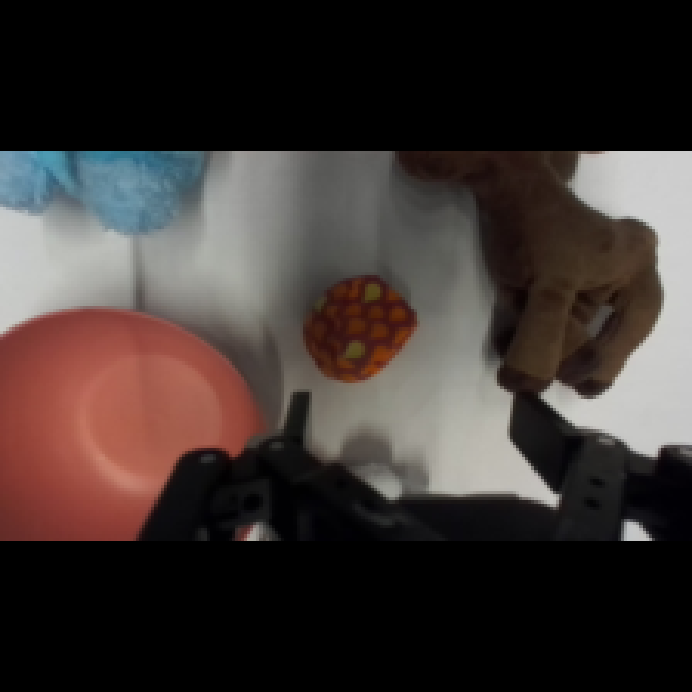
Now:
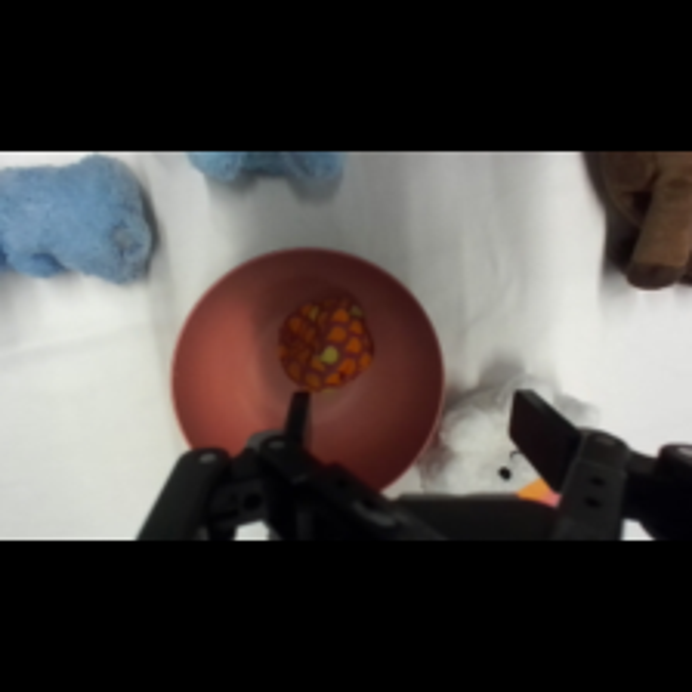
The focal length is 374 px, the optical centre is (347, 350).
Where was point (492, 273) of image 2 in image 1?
hidden
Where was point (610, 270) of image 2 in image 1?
[491, 355]
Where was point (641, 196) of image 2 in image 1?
[519, 293]
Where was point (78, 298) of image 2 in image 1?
out of view
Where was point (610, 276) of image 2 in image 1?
[491, 362]
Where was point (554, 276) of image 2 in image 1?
[433, 356]
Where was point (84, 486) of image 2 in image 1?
out of view
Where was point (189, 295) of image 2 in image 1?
[13, 328]
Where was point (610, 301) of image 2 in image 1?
[490, 388]
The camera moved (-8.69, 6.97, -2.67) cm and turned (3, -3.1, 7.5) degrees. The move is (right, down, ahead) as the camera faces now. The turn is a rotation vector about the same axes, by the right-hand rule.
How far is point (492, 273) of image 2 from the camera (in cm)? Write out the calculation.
In image 1: hidden, so can't triangulate
Estimated depth ≈ 29.8 cm
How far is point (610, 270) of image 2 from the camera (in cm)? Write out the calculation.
In image 1: (491, 355)
Lens distortion: small
Without the rotation = (491, 355) rotated by (-3, 3.1, -7.5) degrees = (516, 354)
Parallax in x = 516 - 610 = -94 px
Pixels from centre = 516 - 347 = 169 px
Depth = (focal length * move right - pixels from centre * move ahead) / parallax = (374 * (-8.69) - 169 * (-2.67)) / (-94) = (-3250.06 - (-451.23)) / (-94) = -2798.83 / (-94) = 29.8 cm
